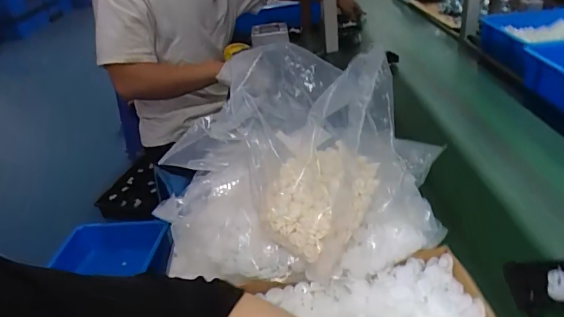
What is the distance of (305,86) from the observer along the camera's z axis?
0.544 m

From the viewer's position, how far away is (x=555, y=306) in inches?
17.90

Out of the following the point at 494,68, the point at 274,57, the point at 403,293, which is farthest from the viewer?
the point at 494,68

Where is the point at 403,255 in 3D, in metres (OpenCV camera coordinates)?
(0.135, 0.109, 0.456)

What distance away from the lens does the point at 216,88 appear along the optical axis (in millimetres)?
1011

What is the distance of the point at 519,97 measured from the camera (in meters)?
0.880

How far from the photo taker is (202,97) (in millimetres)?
1065

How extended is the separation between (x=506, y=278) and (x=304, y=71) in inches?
14.15

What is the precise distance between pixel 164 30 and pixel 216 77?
0.173 m

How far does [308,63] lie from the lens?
1.719ft

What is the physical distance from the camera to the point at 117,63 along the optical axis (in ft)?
3.106

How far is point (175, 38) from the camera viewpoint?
97.3 centimetres

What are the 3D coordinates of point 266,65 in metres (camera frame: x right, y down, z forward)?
(-0.022, -0.133, 0.590)

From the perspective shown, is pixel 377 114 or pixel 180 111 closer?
pixel 377 114

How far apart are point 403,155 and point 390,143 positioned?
49 millimetres

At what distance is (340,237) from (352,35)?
796mm

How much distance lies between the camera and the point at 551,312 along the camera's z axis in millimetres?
458

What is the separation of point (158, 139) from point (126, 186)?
2.246ft

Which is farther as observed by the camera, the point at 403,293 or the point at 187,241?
the point at 187,241

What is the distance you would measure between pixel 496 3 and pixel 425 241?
973mm

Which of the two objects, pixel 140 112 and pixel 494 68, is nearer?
pixel 494 68

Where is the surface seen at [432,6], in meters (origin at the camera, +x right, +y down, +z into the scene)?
(0.470, -0.473, 1.246)

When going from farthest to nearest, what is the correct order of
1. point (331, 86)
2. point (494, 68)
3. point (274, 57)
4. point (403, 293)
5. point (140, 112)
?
point (140, 112)
point (494, 68)
point (274, 57)
point (331, 86)
point (403, 293)
